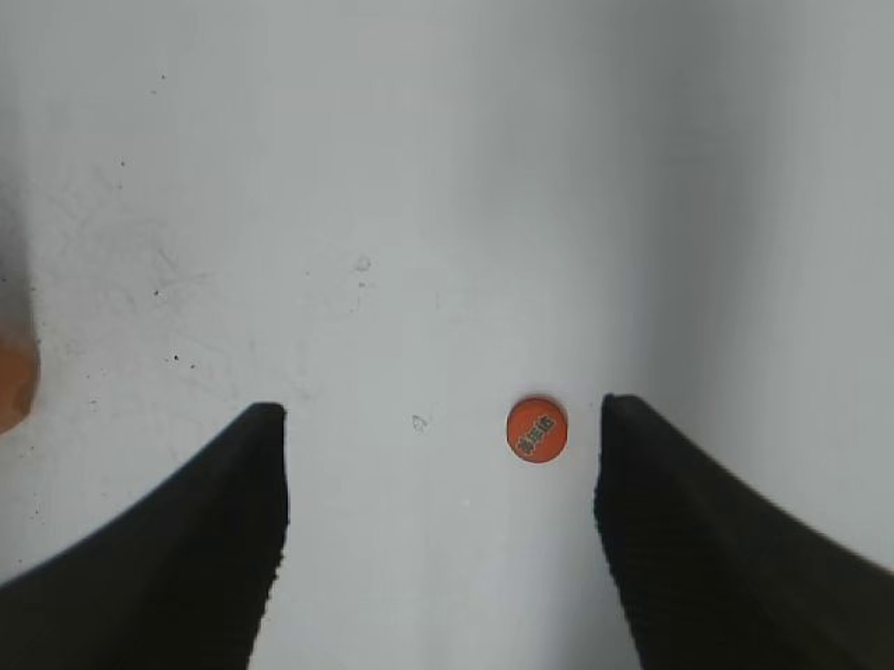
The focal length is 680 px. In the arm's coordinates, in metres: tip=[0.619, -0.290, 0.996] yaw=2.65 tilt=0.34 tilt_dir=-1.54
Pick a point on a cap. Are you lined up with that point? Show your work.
Cap: pixel (535, 426)
Spot straight below the gripper: (511, 301)
Error right in the image ≈ 0.012 m
Error up in the image ≈ -0.060 m
Image right, in the arm's axes = (cos(yaw), sin(yaw)) = (cos(2.65), sin(2.65)) = (-0.882, 0.472)
Image up, in the arm's axes = (-sin(yaw), cos(yaw)) = (-0.472, -0.882)
Move = error right × image right + error up × image up = 0.012 × (-0.882, 0.472) + (-0.060) × (-0.472, -0.882) = (0.018, 0.059) m
New position = tip + move = (0.619, -0.290) + (0.018, 0.059) = (0.637, -0.231) m
Distance to move = √(0.018² + 0.059²) = 0.062 m
Lined up (within 0.02 m)? 0.062 ≥ 0.02, so no
